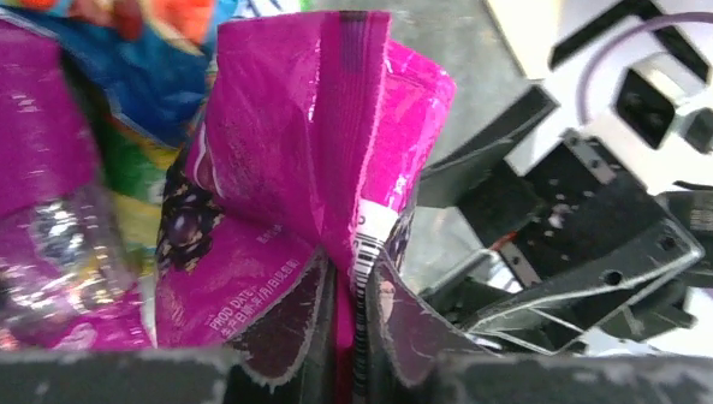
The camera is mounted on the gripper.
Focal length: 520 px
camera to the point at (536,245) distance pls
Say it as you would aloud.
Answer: thirty-four centimetres
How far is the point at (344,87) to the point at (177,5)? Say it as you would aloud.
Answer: eleven centimetres
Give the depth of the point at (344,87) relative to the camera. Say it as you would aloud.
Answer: twelve centimetres
